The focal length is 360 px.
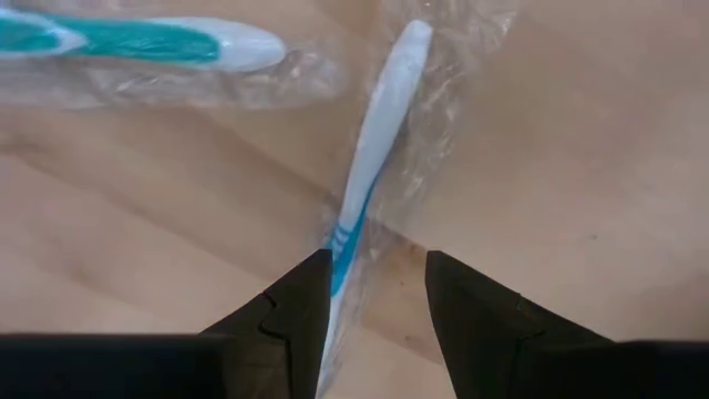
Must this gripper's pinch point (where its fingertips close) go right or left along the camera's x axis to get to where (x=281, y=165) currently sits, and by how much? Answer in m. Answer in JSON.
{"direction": "left", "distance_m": 0.034}

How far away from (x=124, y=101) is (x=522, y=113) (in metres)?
0.119

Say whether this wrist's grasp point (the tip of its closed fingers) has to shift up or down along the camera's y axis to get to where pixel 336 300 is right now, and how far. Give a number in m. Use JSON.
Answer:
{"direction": "down", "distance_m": 0.020}

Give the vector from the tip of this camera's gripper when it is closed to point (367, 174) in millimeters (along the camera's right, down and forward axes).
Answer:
(-6, -27, 2)

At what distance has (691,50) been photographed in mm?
93

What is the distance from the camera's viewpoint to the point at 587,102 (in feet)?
0.332

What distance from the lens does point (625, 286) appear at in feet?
0.427

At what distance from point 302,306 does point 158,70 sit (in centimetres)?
8.0

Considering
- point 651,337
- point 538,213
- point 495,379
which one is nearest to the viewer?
point 495,379

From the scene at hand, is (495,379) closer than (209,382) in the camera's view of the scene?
No

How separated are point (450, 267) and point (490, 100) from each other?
0.162 feet

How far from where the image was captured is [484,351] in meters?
0.070

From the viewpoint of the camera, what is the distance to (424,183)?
4.57 inches

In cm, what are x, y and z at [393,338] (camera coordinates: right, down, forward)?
(1.7, 5.8, 15.1)

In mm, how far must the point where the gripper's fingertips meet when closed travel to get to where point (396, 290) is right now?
34

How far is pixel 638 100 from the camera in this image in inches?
3.93

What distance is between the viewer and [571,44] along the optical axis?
0.310 feet

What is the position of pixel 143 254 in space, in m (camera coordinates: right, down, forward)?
(-0.081, 0.021, 0.139)

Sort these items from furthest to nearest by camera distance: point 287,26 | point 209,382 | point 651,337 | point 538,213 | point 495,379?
point 651,337
point 538,213
point 287,26
point 495,379
point 209,382

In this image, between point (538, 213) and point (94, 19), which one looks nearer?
point (94, 19)

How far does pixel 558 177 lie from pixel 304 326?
0.091 m

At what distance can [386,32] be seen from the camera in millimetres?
96

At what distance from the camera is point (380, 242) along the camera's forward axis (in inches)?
5.02

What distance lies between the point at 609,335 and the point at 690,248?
0.044m

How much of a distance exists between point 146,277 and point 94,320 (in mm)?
42

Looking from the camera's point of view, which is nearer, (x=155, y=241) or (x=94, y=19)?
(x=94, y=19)

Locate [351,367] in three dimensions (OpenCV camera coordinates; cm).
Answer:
(0.0, 7.4, 16.1)
